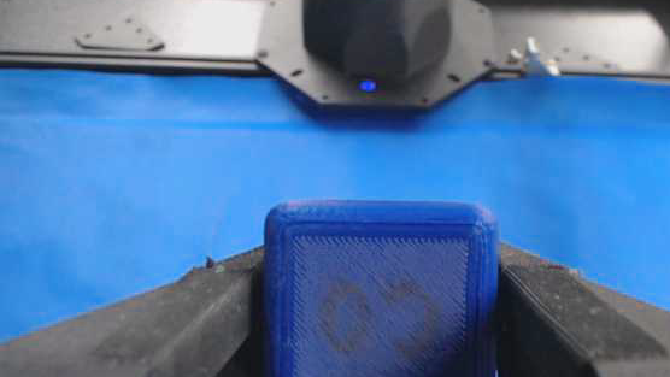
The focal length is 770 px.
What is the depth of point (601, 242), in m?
0.540
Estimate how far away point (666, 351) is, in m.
0.096
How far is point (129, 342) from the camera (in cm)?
10.2
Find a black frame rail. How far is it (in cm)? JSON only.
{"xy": [146, 18], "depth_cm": 70.1}
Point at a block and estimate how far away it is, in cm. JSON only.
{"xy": [380, 313], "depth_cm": 13.0}
